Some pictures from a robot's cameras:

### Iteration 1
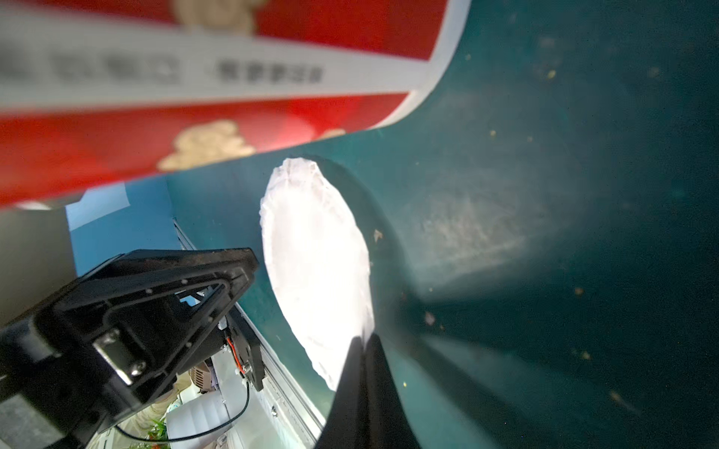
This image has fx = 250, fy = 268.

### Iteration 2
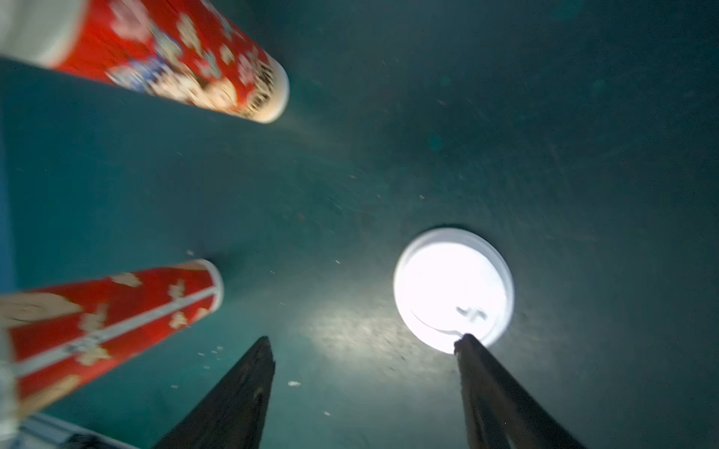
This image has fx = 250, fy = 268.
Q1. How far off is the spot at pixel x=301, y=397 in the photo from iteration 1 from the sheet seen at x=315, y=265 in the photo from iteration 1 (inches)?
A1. 5.6

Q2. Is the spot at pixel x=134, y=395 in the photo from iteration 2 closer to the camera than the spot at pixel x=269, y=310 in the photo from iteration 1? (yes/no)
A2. no

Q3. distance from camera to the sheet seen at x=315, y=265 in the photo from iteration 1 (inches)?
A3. 4.8

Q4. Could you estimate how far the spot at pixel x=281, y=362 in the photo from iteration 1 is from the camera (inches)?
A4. 8.6

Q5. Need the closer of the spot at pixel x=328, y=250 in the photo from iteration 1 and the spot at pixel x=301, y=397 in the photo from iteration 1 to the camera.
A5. spot at pixel x=328, y=250 in the photo from iteration 1

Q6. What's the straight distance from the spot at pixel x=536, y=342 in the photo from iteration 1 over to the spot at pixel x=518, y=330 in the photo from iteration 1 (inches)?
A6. 0.2

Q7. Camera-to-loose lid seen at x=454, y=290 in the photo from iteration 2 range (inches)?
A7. 7.5

